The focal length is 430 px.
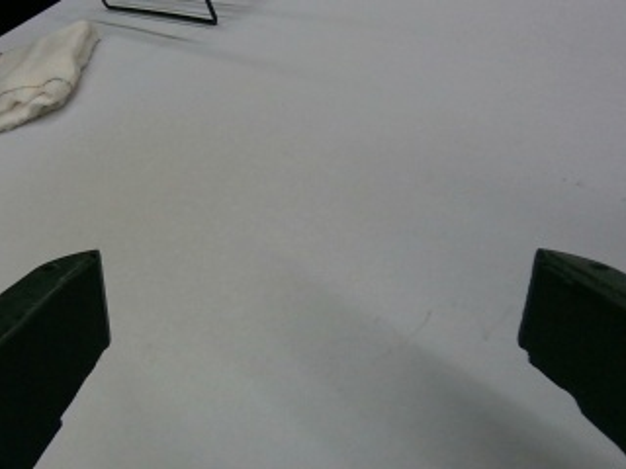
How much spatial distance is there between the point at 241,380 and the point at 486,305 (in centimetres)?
8.8

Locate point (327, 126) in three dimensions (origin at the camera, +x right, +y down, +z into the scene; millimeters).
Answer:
(7, -59, 231)

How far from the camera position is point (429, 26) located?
0.892ft

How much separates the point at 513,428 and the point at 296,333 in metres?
0.07

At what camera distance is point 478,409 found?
0.13 m

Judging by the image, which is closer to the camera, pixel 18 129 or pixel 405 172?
pixel 405 172

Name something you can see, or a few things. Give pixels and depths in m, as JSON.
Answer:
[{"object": "cloth", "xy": [6, 79], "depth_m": 0.350}]

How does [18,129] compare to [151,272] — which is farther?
[18,129]

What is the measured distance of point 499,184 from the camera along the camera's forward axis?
182 millimetres

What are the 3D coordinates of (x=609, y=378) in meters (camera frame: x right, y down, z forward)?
(0.050, 0.024, 0.076)

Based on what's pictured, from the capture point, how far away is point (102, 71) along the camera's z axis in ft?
1.15

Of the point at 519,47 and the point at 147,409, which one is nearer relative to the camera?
the point at 147,409

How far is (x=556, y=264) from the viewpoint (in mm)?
85

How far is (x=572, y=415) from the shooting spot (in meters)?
0.12

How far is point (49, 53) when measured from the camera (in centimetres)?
35.5

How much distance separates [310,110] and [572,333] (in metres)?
0.19

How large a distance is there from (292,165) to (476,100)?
96mm

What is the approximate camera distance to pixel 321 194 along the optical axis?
0.20 metres
